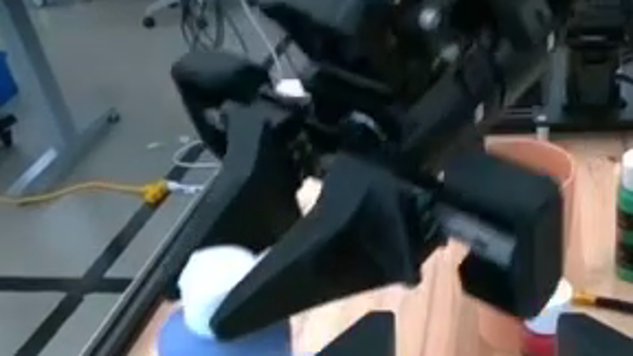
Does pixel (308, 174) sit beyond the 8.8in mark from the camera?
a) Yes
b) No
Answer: a) Yes
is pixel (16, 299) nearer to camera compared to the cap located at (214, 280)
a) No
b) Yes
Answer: a) No
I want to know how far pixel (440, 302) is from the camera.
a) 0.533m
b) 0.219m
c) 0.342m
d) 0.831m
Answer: a) 0.533m
